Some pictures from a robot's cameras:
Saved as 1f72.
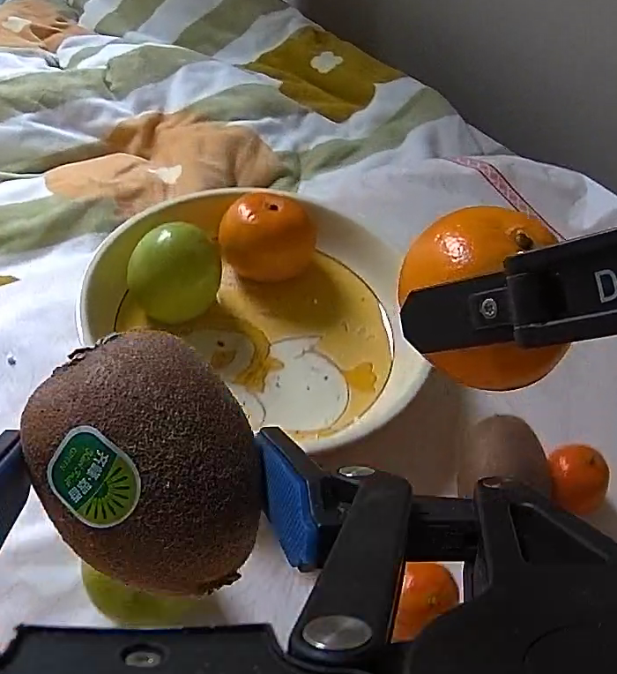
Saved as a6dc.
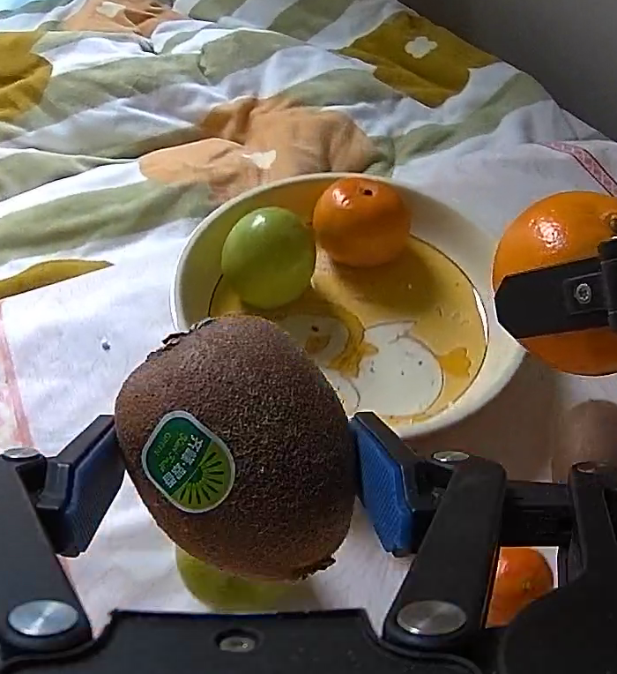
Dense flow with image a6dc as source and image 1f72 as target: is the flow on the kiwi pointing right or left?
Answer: left
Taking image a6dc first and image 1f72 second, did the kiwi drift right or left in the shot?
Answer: left
